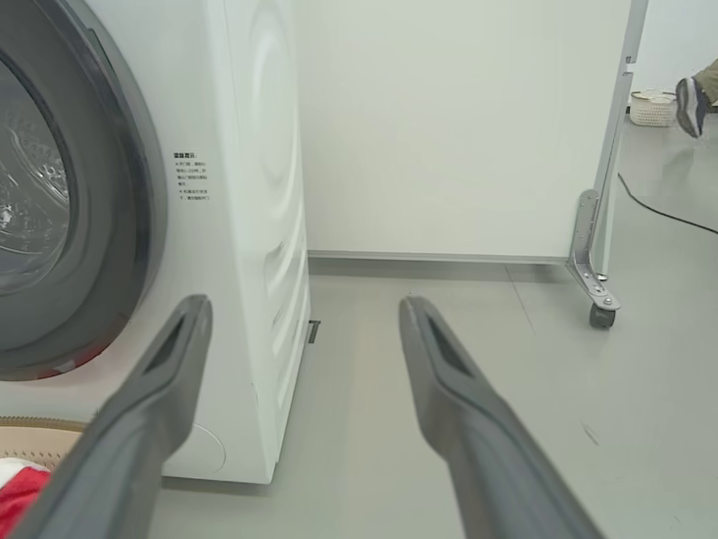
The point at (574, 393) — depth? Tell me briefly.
That's 777 millimeters.

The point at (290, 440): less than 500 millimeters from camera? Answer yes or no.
no

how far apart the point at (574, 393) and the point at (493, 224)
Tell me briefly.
About 382 millimeters, straight-line.

